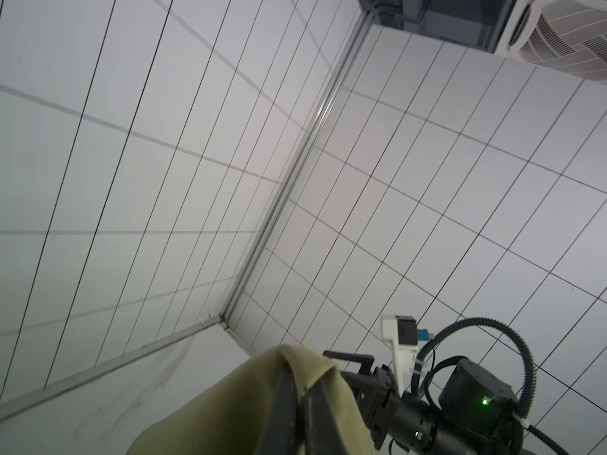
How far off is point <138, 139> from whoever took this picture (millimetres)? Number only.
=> 382
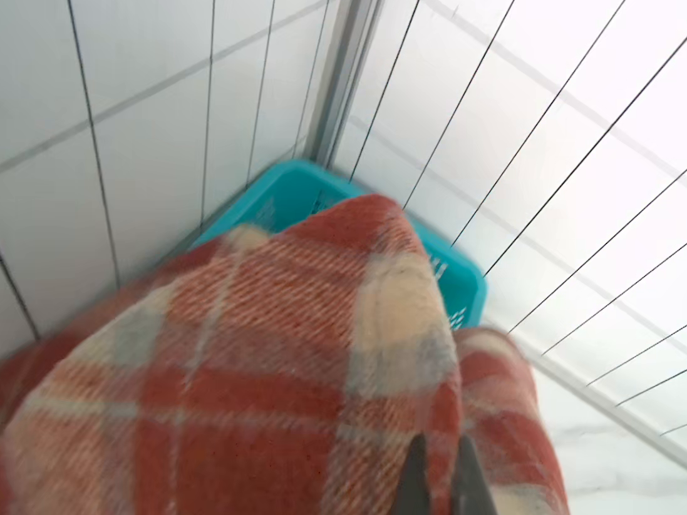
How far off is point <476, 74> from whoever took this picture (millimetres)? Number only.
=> 383
